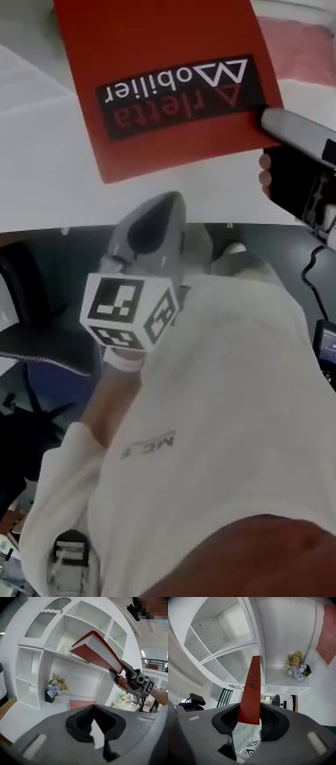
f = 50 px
the point at (129, 702) observed depth:
0.96 m
range to the book at (96, 652):
0.09 m
depth to the pink mat at (81, 704):
0.64 m
deeper of the point at (119, 638) and the point at (116, 661):
the point at (119, 638)
the point at (67, 704) z distance from camera:
0.60 m
the point at (97, 699) range from camera:
0.73 m
farther item, the point at (75, 663) vs the point at (101, 651):
the point at (75, 663)
